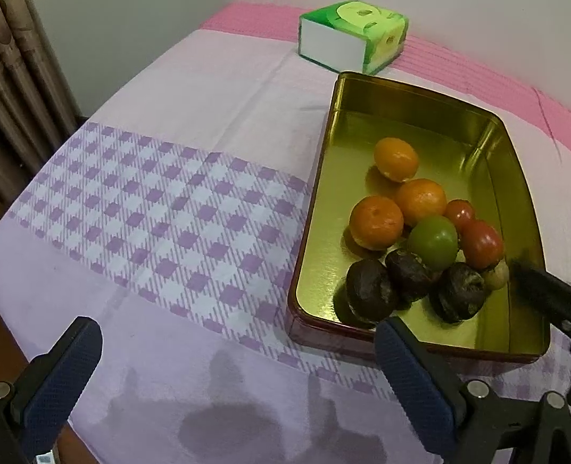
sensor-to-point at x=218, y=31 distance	43.2 cm.
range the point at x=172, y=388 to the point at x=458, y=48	60.9 cm.
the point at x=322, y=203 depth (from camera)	25.9 cm.
